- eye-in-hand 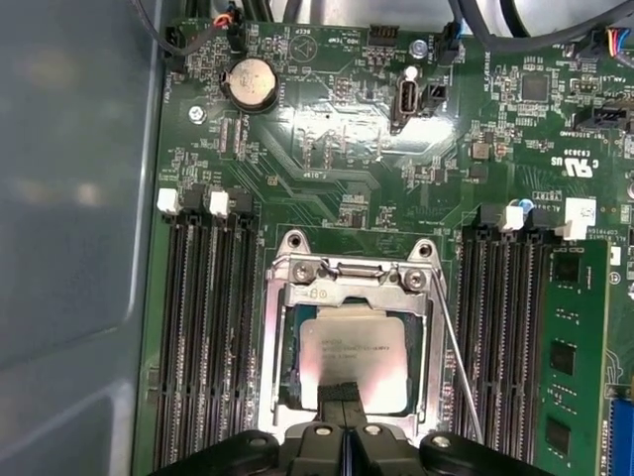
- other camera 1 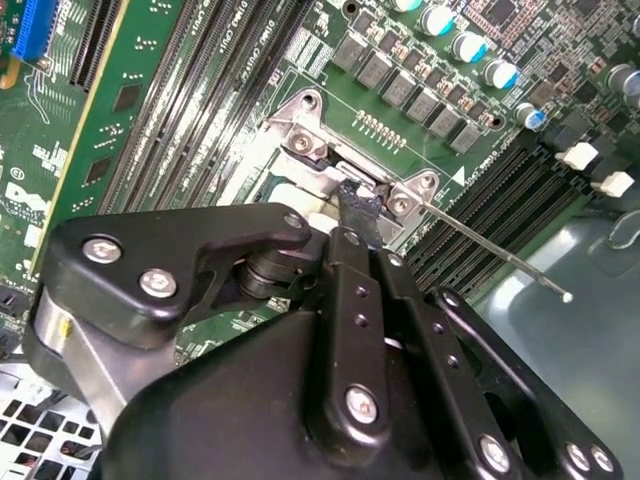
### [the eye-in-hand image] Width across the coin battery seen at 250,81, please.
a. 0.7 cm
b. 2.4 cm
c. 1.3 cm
b. 2.4 cm

